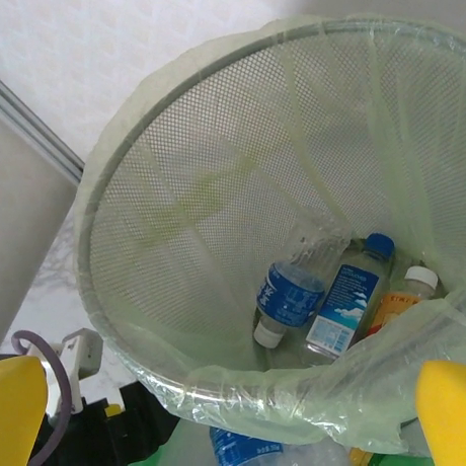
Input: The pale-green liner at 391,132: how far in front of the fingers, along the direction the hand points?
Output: Looks like 24.8 centimeters.
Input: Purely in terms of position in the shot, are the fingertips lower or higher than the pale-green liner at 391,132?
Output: The fingertips are lower in the shot.
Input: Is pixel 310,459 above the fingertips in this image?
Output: No.
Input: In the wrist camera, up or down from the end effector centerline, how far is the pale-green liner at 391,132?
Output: Estimate: 0.9 centimeters up.
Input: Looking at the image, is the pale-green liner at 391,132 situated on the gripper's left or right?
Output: Right, judging by the image.
